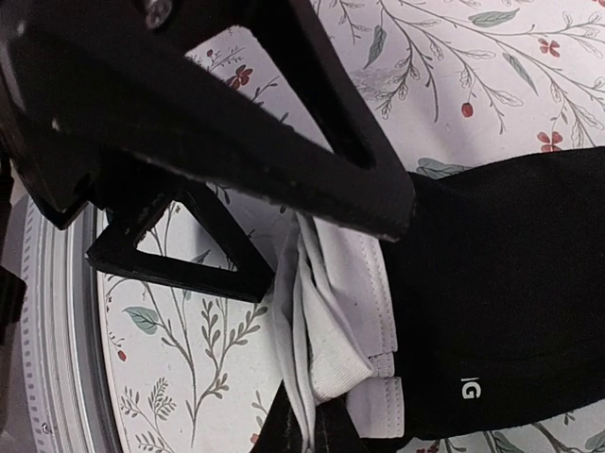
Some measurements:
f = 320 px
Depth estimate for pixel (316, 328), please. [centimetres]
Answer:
7.9 cm
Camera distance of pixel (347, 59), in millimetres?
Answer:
160 mm
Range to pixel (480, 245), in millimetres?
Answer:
98 mm
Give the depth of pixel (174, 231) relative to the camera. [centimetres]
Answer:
17.2 cm
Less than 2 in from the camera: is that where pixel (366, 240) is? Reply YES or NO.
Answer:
NO
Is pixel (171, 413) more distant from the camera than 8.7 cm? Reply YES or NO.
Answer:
YES
